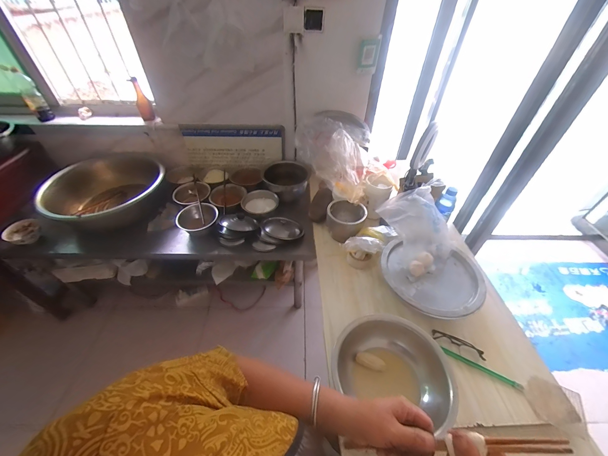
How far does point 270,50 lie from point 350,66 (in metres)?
0.37

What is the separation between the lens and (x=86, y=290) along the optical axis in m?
1.42

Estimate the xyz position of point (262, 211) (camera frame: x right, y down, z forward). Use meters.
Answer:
(-0.207, -0.081, 1.282)

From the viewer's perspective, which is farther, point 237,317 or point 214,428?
point 237,317

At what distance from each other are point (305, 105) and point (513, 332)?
1225 millimetres

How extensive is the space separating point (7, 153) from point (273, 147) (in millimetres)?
1108

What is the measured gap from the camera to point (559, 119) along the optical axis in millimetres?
795

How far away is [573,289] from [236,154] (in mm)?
2361

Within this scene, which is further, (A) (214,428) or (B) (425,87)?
(B) (425,87)

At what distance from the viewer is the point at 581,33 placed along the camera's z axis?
65.4 cm

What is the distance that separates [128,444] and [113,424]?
18mm

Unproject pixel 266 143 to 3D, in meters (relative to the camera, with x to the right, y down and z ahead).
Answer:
(-0.205, -0.462, 1.413)

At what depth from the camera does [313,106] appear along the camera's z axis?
1298 mm

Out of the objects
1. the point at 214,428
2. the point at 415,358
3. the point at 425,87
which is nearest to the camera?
the point at 214,428

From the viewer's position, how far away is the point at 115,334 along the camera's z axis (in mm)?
1552

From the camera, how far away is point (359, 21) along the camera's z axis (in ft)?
3.50

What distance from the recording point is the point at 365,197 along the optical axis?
1069 mm

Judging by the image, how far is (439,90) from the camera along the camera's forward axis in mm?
1420

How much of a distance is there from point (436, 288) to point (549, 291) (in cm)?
155.5

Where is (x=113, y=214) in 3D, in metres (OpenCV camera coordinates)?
(-0.884, -0.061, 1.200)

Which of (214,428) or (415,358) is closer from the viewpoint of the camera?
(214,428)

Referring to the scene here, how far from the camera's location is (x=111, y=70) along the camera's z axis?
1416 millimetres

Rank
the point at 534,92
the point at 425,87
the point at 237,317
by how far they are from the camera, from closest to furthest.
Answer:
the point at 534,92 < the point at 425,87 < the point at 237,317
